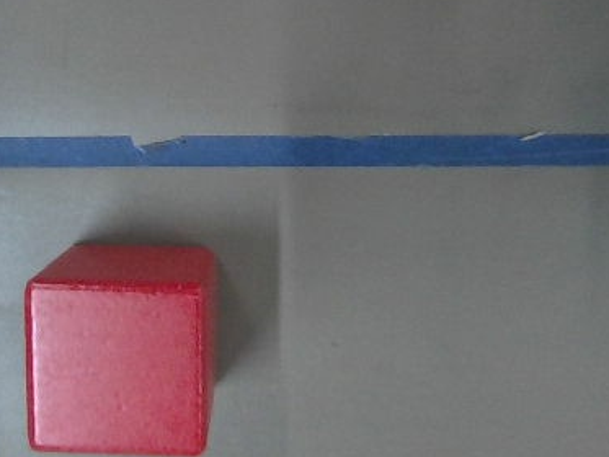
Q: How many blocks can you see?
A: Just one.
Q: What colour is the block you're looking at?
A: The block is red.
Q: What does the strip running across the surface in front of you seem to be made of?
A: It looks like a strip of adhesive tape.
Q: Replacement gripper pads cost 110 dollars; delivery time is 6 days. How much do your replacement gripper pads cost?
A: They cost 110 dollars.
Q: I'm trying to figure out if pixel x=118, y=170 or the small matte red cube at pixel x=118, y=351 is closer to the camera. Which?
A: Should be the small matte red cube at pixel x=118, y=351.
Q: From the camera, how far is the spot at pixel x=440, y=325 in inches?
A: It's about 9.3 inches away.
